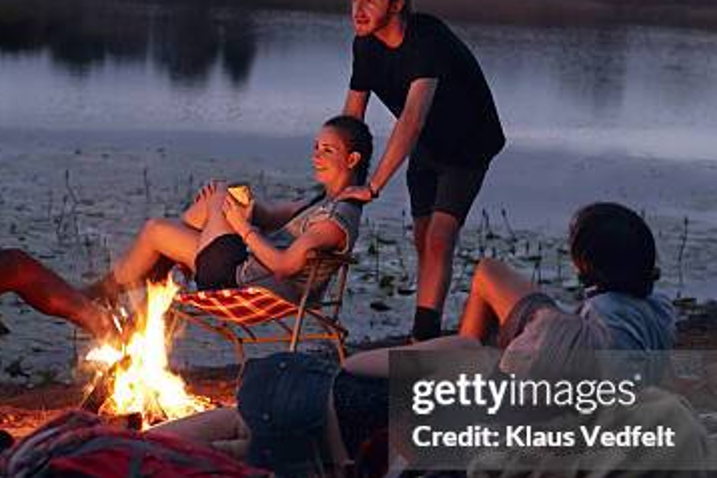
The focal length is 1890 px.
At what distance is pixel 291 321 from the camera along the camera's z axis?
8450 millimetres

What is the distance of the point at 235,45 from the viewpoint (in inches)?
1102

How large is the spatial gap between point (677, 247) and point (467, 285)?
264 cm

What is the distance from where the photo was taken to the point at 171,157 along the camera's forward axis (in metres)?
15.1

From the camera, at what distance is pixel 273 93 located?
21481 millimetres

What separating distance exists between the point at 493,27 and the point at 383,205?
2197 cm

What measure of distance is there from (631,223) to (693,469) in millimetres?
770

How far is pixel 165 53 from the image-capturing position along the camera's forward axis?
25900 mm

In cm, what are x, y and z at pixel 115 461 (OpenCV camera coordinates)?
(-56, 51, 433)

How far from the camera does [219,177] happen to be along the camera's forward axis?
551 inches

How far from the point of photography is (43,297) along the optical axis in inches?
249

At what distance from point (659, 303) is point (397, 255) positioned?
5893 millimetres

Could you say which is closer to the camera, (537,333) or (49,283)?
(537,333)

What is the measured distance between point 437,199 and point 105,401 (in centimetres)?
166

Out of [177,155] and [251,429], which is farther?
[177,155]

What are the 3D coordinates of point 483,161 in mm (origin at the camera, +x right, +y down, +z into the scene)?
(462, -288, 7028)

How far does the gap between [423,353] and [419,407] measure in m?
0.20

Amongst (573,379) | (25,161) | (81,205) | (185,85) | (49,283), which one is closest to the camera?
(573,379)

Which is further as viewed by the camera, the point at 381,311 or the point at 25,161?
the point at 25,161

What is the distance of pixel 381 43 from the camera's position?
22.9 feet

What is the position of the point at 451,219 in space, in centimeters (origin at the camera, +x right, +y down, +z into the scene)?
(34, -7, 698)

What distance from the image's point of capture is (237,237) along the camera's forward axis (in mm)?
6528

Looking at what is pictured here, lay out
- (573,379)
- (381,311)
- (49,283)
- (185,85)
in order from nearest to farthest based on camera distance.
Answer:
(573,379) < (49,283) < (381,311) < (185,85)
